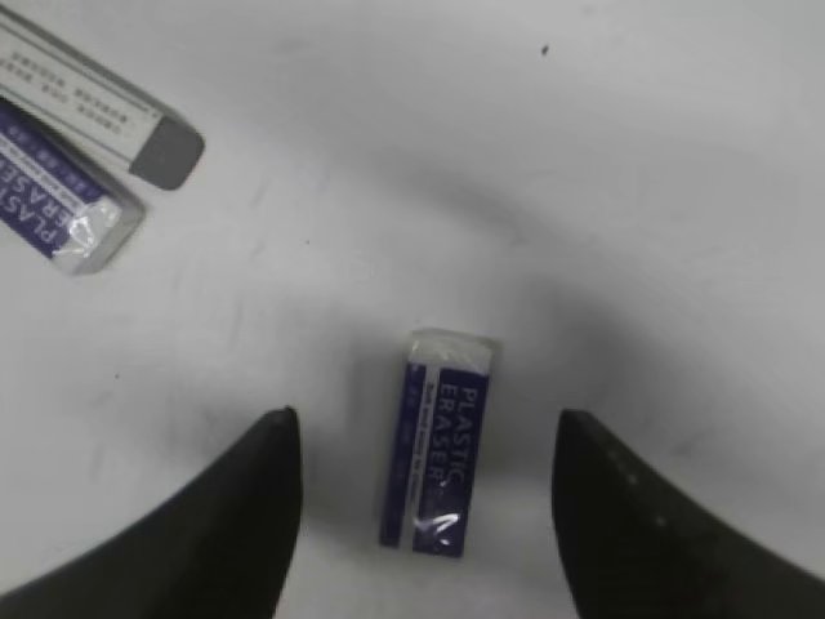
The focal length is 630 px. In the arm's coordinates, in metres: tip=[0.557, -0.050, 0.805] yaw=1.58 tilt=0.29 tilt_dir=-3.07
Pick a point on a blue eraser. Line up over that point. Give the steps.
Blue eraser: pixel (438, 442)
Spot straight below the gripper: (427, 435)
Gap right in the picture ~ 0.002 m
Gap up in the picture ~ -0.002 m
Picture right, in the arm's axes = (cos(yaw), sin(yaw)) = (cos(1.58), sin(1.58)) = (-0.009, 1.000)
Picture up, in the arm's axes = (-sin(yaw), cos(yaw)) = (-1.000, -0.009)
Move = gap right * picture right + gap up * picture up = 0.002 * (-0.009, 1.000) + (-0.002) * (-1.000, -0.009) = (0.002, 0.002) m
New position = tip + move = (0.557, -0.050) + (0.002, 0.002) = (0.559, -0.048) m
Length of the move = sqrt(0.002**2 + 0.002**2) = 0.003 m
Lined up before the move (within 0.02 m)? 0.003 < 0.02, so yes
